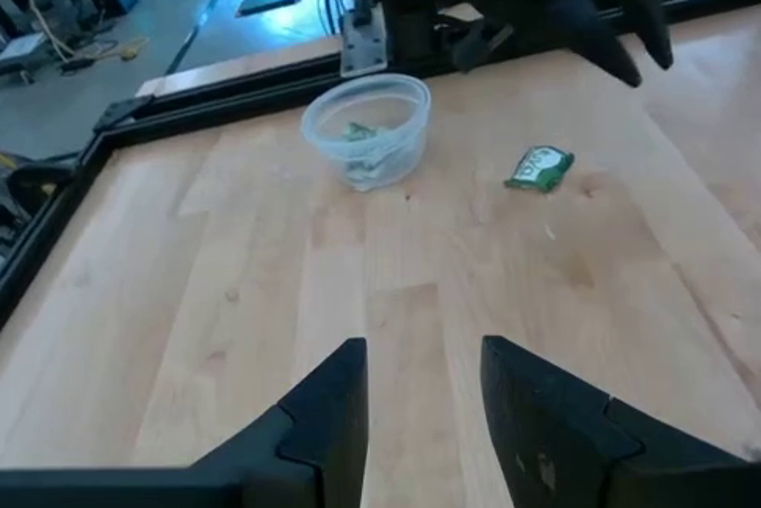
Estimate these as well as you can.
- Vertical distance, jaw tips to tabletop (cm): 15.6
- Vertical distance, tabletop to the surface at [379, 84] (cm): 4.6
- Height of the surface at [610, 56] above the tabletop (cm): 8.4
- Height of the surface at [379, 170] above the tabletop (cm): 1.6
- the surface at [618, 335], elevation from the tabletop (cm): 0.0
